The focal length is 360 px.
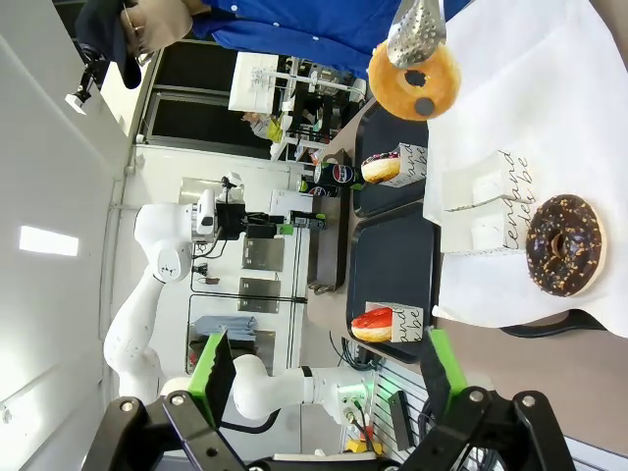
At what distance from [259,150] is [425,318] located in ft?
12.378

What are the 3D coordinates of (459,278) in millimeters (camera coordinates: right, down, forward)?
(185, 46, 427)

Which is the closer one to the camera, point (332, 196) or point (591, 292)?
point (591, 292)

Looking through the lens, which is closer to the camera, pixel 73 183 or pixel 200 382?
pixel 200 382

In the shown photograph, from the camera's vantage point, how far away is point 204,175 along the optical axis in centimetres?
384.8

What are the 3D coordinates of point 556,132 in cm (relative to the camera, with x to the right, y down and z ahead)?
(25.3, -11.4, 29.8)

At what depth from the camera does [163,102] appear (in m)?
3.755

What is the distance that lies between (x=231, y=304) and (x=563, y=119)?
3717mm

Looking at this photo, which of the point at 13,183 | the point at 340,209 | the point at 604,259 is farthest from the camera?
the point at 13,183

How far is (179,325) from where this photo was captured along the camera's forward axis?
11.878 feet

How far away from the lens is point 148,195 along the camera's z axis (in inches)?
145.29

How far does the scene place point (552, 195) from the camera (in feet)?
0.985

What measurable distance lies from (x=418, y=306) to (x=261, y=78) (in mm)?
2674

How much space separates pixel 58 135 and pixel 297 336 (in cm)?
313.8

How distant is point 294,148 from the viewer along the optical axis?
327.3cm

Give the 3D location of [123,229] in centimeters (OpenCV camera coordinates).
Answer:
(-215.5, -15.1, 360.4)

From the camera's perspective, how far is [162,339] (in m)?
3.584

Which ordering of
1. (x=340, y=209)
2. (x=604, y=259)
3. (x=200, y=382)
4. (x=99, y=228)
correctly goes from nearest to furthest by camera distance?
(x=200, y=382) → (x=604, y=259) → (x=340, y=209) → (x=99, y=228)

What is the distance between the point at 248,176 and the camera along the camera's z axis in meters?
3.959

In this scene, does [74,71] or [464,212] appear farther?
[74,71]

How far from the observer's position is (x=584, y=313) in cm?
26.2

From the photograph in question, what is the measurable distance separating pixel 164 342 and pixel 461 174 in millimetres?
3871

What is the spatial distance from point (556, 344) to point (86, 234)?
3586 mm
